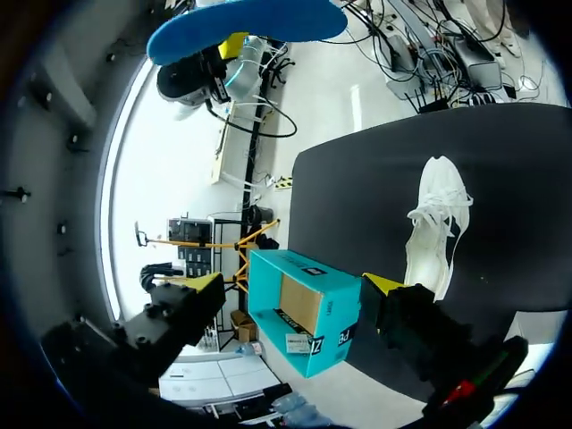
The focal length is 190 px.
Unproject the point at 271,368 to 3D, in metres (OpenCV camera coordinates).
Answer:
(-0.353, 2.650, 2.244)

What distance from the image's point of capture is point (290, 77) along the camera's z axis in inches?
99.00

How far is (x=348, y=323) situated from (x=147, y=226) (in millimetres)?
3026

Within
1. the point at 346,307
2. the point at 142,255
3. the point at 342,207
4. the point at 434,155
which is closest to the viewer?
the point at 434,155

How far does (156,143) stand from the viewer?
7.596 feet

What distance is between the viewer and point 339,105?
1619mm

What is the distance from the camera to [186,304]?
2.40 inches

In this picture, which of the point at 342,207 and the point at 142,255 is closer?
the point at 342,207

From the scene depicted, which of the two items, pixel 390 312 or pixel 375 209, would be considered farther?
pixel 375 209

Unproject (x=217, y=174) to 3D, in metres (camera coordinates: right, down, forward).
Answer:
(-1.055, -0.471, 2.475)

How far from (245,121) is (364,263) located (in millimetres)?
3418

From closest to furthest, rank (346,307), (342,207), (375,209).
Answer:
(346,307) → (375,209) → (342,207)

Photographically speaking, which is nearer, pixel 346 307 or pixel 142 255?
pixel 346 307

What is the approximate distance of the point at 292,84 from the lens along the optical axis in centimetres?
243.1

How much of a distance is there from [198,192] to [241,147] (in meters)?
1.105

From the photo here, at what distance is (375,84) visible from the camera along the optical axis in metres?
1.244

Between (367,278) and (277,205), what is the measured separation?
2363 mm

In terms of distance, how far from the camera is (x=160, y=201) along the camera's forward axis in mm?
2399

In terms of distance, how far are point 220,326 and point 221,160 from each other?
9.916 feet

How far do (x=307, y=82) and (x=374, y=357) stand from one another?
273.9 centimetres

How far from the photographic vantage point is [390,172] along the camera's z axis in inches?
15.97

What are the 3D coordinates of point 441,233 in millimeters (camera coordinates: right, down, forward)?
(229, 39, 222)

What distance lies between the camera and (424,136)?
32.7 centimetres
